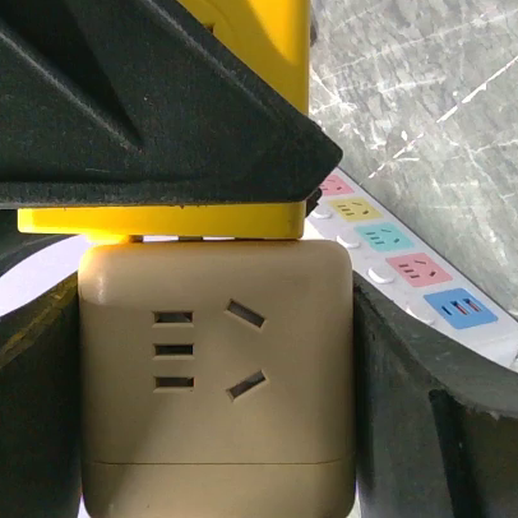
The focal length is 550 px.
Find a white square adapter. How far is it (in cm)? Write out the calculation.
Pixel: (218, 435)
Edges: (82, 379), (352, 379)
Apparent span = 352 - 82 = 270 px
Actual span ≈ 5.4 cm
Depth = focal length * actual span / apparent span = 550 * 5.4 / 270 = 11.0 cm
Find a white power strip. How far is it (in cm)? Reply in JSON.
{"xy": [407, 269], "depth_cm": 37.0}
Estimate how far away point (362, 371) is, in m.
0.12
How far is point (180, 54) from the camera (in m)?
0.10
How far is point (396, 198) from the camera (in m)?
0.43
